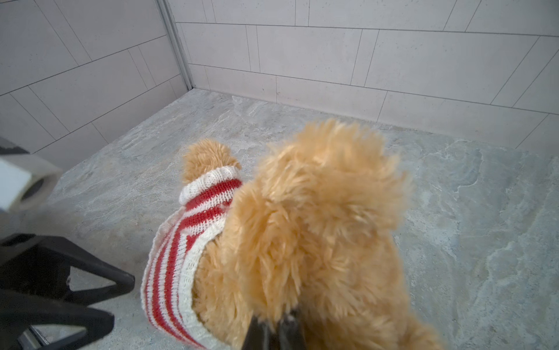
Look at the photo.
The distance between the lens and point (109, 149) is 569 mm.
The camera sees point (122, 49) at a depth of 614 mm.
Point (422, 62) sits 456 mm from the camera.
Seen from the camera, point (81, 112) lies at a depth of 570 mm.
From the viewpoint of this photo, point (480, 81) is 431 mm away.
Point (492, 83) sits 424 mm from the camera.
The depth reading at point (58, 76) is 513 mm.
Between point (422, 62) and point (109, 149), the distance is 841 mm.
